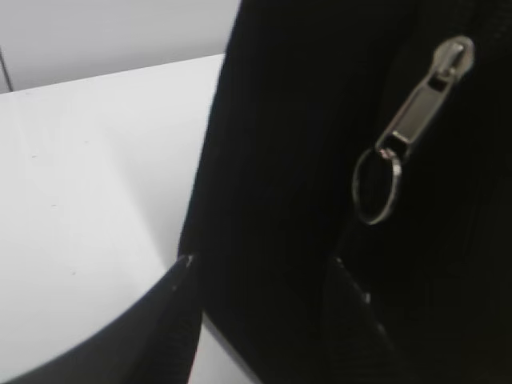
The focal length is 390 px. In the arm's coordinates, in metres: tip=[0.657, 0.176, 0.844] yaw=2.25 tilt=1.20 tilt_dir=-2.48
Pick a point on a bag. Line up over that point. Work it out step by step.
Bag: pixel (354, 263)
Going straight down, the gripper lands at: (254, 375)
Gap right in the image ≈ 0.025 m
Gap up in the image ≈ 0.003 m
Image right, in the arm's axes = (cos(yaw), sin(yaw)) = (cos(2.25), sin(2.25)) = (-0.628, 0.778)
Image up, in the arm's axes = (-sin(yaw), cos(yaw)) = (-0.778, -0.628)
Move = gap right · image right + gap up · image up = 0.025 · (-0.628, 0.778) + 0.003 · (-0.778, -0.628) = (-0.018, 0.018) m
Target = tip + move = (0.657, 0.176) + (-0.018, 0.018) = (0.639, 0.194) m
Distance to move = √((-0.018)² + 0.018²) = 0.025 m
Lined up to begin with (within 0.02 m)? 0.025 ≥ 0.02, so no
